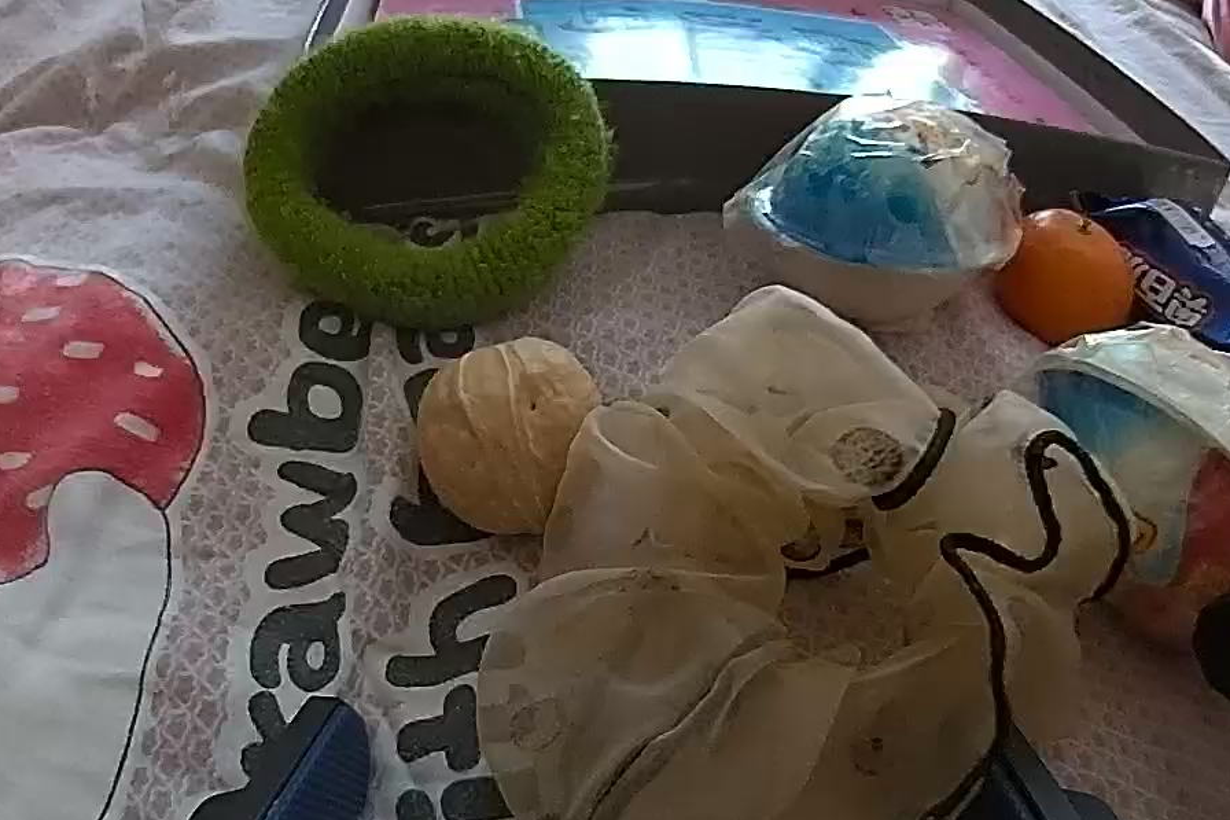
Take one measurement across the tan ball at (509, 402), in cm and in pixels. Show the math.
Actual size: about 3.3 cm
Opposite edges: (458, 517), (538, 338)
Size in the image = sqrt((538 - 458)^2 + (517 - 338)^2) = 196 px
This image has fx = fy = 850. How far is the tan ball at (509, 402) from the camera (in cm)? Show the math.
Distance = focal length * actual size / size in the image = 850 * 3.3 / 196 = 14.3 cm
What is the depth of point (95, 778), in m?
0.10
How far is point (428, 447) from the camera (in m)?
0.14
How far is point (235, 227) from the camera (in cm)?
18.1
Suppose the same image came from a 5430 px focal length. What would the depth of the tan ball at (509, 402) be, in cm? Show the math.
Distance = focal length * actual size / size in the image = 5430 * 3.3 / 196 = 91.4 cm
